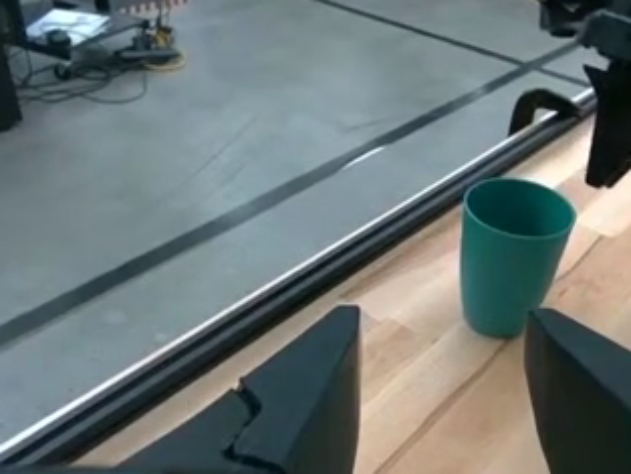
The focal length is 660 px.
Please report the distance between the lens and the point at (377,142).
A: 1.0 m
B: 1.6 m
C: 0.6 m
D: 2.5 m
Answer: D
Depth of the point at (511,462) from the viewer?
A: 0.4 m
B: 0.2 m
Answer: A
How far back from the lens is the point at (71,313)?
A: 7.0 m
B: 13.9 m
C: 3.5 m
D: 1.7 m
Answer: D
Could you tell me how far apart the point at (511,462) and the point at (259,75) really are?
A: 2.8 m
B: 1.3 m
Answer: A
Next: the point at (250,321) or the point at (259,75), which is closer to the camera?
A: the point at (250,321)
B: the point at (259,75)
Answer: A
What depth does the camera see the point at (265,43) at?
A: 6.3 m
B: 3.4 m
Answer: B
